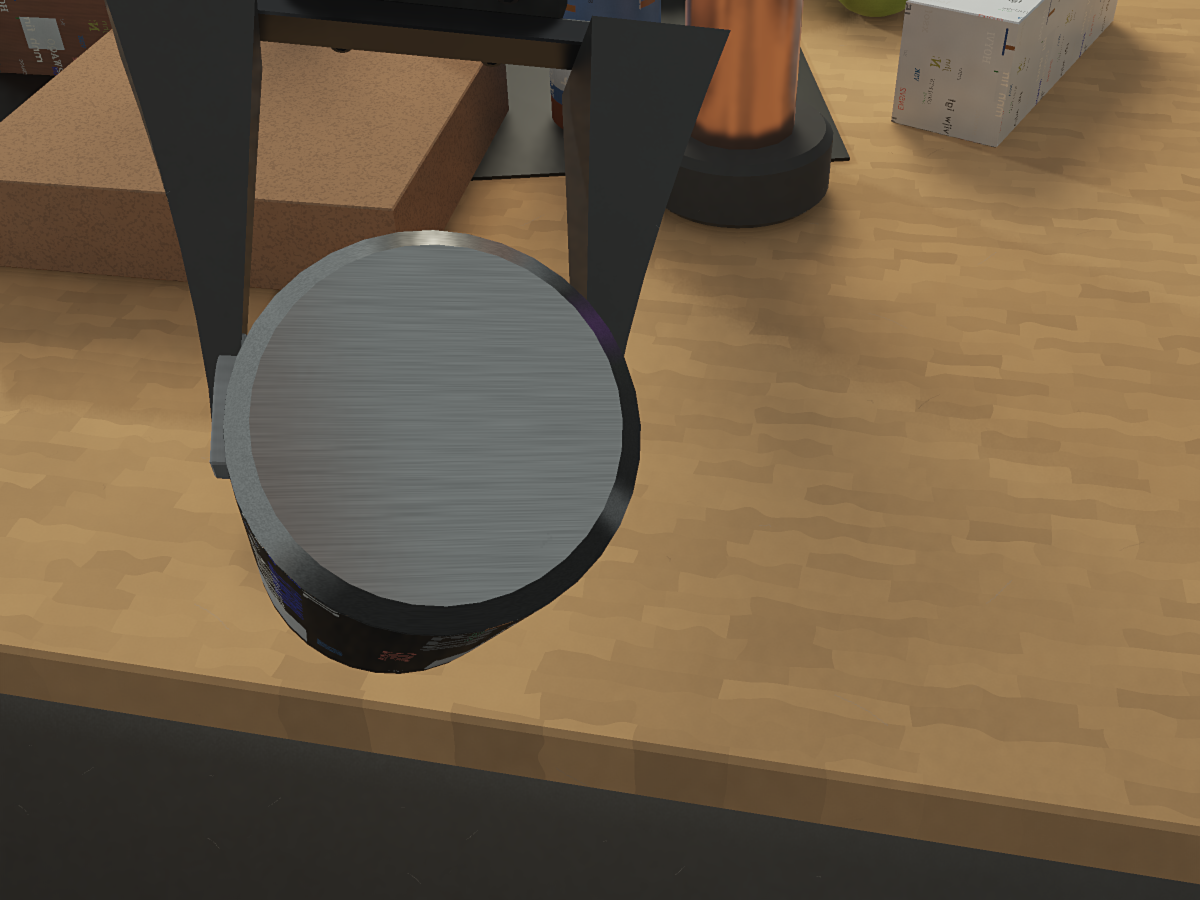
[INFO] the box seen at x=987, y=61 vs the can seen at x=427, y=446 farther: The box
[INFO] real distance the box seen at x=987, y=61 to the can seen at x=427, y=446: 0.584m
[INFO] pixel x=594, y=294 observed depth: 0.269m
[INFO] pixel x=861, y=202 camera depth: 0.679m
